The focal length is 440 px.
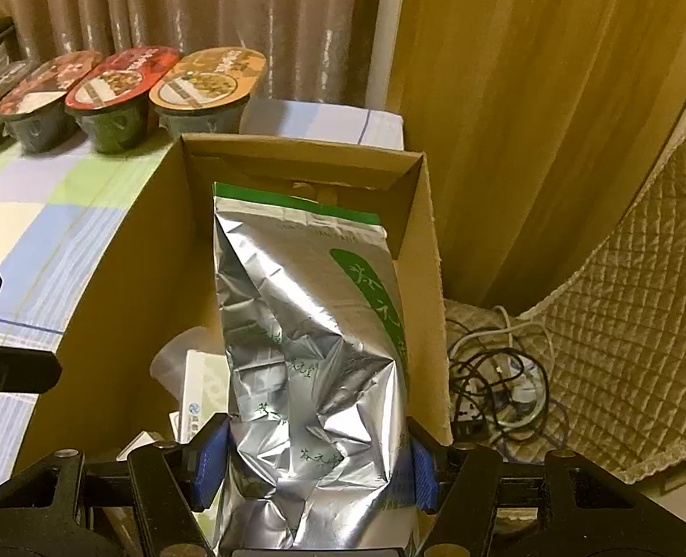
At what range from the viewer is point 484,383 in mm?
678

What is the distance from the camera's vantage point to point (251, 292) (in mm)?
124

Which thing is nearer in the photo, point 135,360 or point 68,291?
point 135,360

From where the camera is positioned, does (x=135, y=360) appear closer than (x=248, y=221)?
No

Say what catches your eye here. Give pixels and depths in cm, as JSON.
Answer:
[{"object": "quilted chair", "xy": [665, 287], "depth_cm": 53.9}, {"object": "open cardboard box", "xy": [118, 287], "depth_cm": 28.4}, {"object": "silver foil pouch", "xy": [310, 383], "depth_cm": 11.4}, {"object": "white medicine box", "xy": [202, 389], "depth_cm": 25.9}]

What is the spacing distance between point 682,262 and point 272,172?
0.565m

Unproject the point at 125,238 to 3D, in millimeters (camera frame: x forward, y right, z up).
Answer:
(290, -152, 31)

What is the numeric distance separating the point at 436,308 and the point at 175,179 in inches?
9.68

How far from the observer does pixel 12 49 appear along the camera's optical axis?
120.6 cm

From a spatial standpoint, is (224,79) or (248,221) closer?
(248,221)

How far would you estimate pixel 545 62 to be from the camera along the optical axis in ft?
1.883

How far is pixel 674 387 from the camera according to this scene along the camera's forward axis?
0.466 meters

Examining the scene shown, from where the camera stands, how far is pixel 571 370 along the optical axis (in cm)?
72.8

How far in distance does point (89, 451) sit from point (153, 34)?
155.0cm

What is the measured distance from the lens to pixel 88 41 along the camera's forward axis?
49.29 inches

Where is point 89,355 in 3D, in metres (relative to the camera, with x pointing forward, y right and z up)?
(0.248, -0.159, -0.046)

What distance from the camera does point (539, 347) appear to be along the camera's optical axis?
0.810 metres

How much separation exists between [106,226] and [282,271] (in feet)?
1.396
